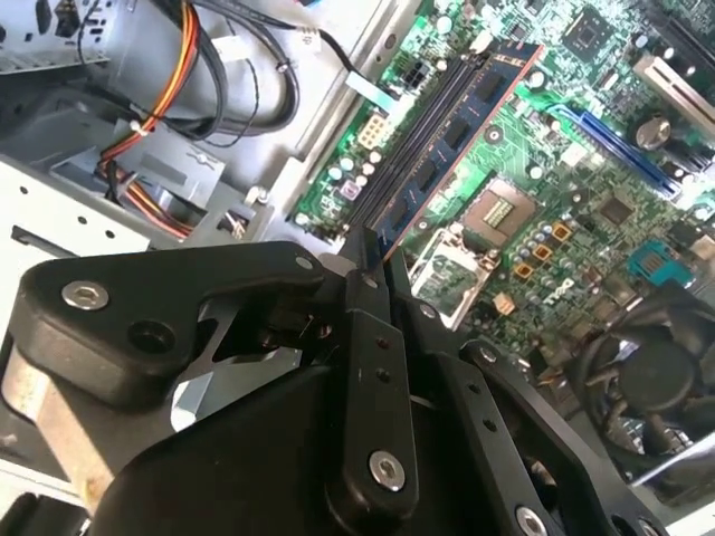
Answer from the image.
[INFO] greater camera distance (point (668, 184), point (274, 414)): point (668, 184)
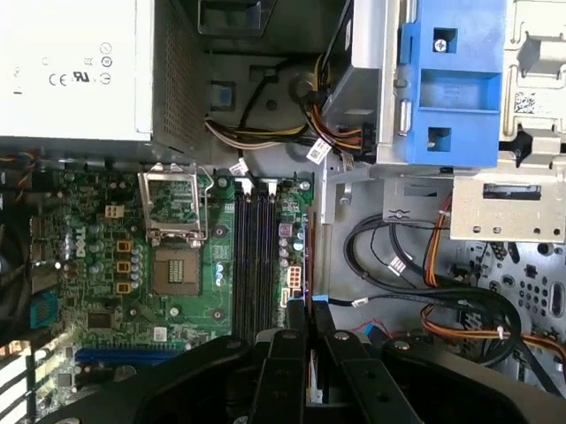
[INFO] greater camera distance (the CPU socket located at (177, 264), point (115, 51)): CPU socket located at (177, 264)
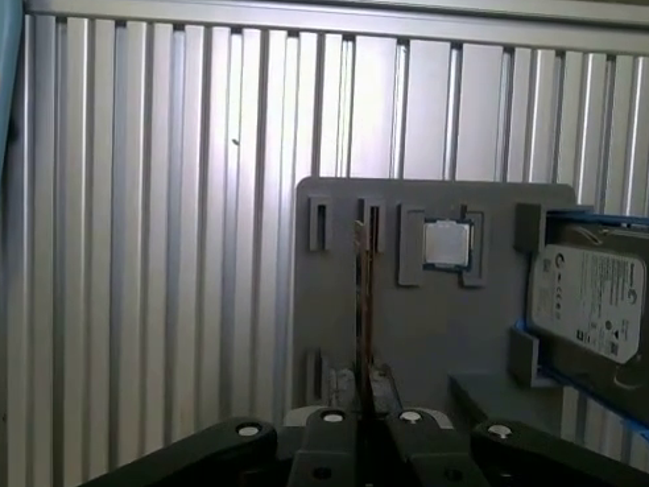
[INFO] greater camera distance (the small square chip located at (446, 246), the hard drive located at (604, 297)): small square chip
